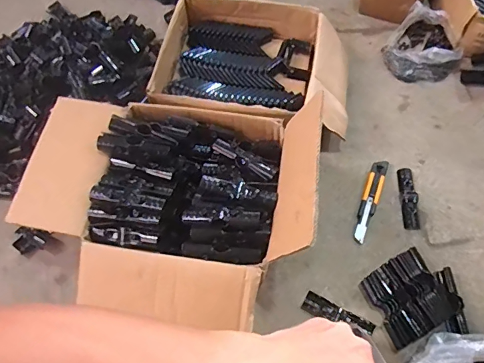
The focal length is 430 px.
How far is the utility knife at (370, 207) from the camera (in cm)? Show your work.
Edge pixels: (382, 160), (357, 242)
Physical span parallel to the image plane ≈ 17.4 cm
Apparent span = √((382 − 357)² + (242 − 160)²) = 86 px
Depth = focal length × physical span / apparent span = 430 × 17.4 / 86 = 87.0 cm
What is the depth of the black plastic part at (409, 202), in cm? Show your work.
Edge pixels: (405, 168), (413, 230)
Physical span parallel to the image plane ≈ 12.7 cm
Apparent span = √((413 − 405)² + (230 − 168)²) = 63 px
Depth = focal length × physical span / apparent span = 430 × 12.7 / 63 = 86.7 cm
